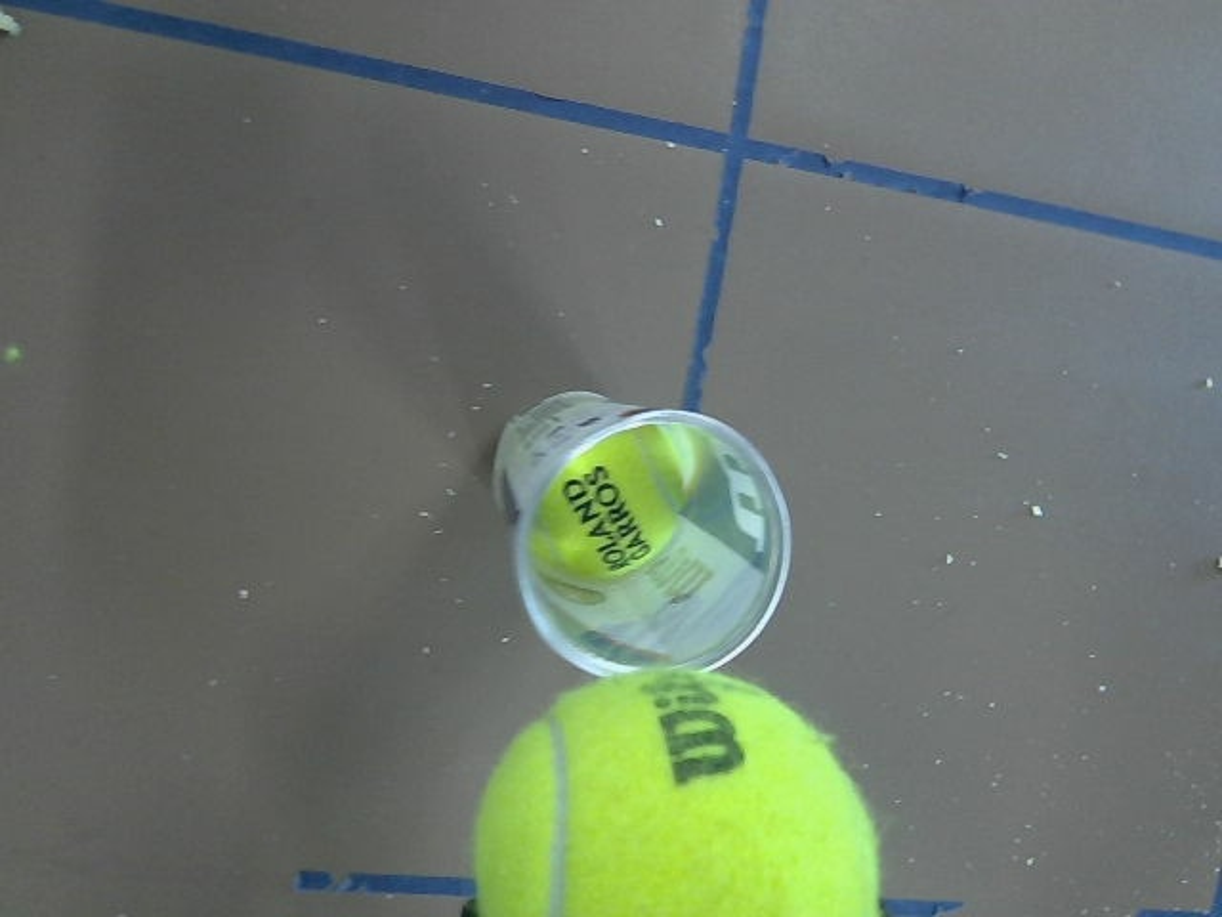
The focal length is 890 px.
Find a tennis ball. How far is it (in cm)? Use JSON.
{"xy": [669, 793], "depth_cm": 12.1}
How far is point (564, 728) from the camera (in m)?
0.137
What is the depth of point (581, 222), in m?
0.434
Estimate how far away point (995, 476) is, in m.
0.488
